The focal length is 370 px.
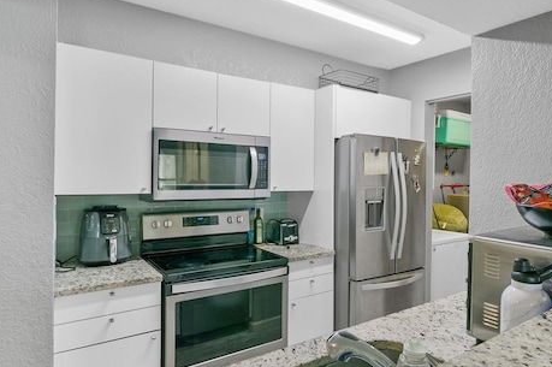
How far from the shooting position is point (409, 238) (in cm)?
299

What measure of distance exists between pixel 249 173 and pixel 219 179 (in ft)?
0.72

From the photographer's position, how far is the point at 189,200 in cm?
265

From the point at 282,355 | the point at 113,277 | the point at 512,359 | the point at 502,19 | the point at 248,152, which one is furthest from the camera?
the point at 248,152

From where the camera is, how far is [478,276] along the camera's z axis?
1.01 meters

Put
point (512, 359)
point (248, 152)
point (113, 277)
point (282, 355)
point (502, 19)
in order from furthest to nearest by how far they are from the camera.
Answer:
point (248, 152)
point (113, 277)
point (502, 19)
point (282, 355)
point (512, 359)

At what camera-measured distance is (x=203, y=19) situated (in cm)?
281

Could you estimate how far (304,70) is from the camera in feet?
11.0

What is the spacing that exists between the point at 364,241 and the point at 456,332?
165cm

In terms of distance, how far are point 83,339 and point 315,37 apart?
8.40 feet

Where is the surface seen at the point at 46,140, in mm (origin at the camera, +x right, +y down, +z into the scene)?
(-1026, -196, 1828)

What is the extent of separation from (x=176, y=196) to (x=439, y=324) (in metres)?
1.77

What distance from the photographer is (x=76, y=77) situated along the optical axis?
2.20 m

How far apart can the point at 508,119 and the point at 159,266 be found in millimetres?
2039

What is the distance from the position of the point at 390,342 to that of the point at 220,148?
1.86 m

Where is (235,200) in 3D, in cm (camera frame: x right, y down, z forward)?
(-32, 14, 308)

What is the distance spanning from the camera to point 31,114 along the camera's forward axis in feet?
5.88

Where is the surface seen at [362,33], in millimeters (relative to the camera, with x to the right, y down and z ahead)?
(685, -1178, 2871)

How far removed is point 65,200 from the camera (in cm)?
249

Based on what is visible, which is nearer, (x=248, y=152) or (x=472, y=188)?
(x=472, y=188)

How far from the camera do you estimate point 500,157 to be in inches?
53.4

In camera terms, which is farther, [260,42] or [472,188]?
[260,42]
